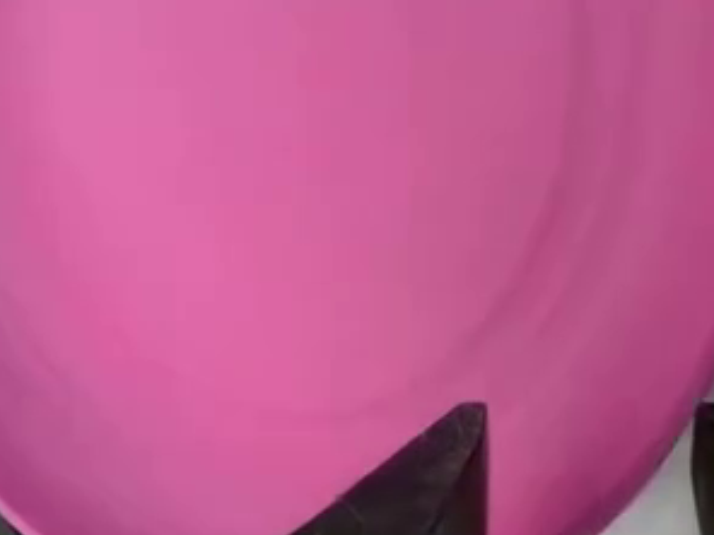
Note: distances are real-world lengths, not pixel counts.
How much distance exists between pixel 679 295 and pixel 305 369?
7.9cm

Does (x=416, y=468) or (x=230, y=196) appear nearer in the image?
(x=416, y=468)

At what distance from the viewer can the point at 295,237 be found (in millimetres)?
152

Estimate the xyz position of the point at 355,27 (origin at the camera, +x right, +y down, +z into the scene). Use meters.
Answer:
(0.000, -0.041, 0.137)

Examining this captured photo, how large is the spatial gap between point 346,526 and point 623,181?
0.065 m

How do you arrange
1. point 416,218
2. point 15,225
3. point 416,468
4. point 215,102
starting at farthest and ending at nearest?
point 15,225 > point 215,102 > point 416,218 > point 416,468

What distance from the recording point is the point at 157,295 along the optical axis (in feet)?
0.578

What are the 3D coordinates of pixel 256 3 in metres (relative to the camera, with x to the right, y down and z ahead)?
(-0.017, -0.047, 0.149)

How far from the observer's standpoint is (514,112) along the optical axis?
0.120 meters

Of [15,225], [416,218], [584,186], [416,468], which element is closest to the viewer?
[416,468]

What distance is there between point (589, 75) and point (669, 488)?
0.068 metres

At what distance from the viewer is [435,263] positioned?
133 millimetres

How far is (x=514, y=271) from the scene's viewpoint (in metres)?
0.124

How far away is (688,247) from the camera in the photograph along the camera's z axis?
97 millimetres

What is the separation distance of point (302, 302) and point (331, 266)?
1.0 centimetres

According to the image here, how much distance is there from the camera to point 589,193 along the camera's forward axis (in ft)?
0.369

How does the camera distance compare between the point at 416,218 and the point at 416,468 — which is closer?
the point at 416,468

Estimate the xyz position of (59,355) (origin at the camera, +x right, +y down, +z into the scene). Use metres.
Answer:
(-0.062, 0.019, 0.185)

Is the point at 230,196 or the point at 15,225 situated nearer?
the point at 230,196

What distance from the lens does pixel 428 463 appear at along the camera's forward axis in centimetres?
8.0

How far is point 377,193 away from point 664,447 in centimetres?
6.7

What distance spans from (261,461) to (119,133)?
7.4 centimetres

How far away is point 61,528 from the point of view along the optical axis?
0.541 ft
